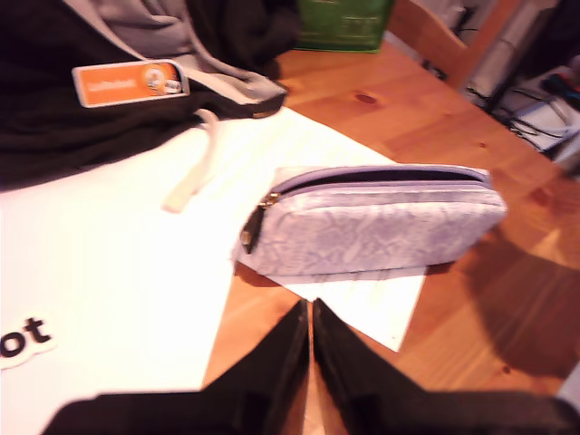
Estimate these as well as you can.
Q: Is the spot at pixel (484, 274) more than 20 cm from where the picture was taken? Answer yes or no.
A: Yes
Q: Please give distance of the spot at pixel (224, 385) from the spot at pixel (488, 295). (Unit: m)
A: 0.321 m
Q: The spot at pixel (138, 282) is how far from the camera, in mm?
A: 280 mm
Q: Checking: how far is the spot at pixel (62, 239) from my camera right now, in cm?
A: 28.8 cm
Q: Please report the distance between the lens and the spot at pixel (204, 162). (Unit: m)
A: 0.368 m
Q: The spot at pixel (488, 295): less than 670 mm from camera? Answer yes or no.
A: Yes
